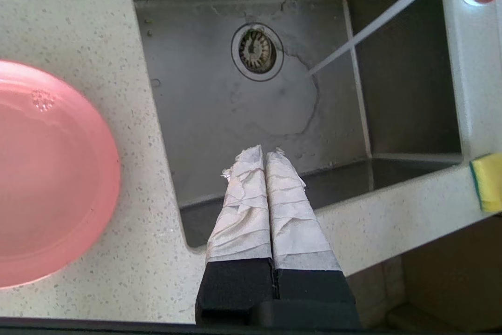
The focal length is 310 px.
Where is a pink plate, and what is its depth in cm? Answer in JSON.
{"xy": [12, 172], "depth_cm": 28.3}
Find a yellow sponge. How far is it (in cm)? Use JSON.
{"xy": [489, 181], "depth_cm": 49.4}
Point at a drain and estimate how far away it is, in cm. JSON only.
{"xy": [257, 51], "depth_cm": 62.2}
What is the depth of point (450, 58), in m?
0.509
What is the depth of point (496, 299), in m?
1.072
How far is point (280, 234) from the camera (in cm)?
8.2
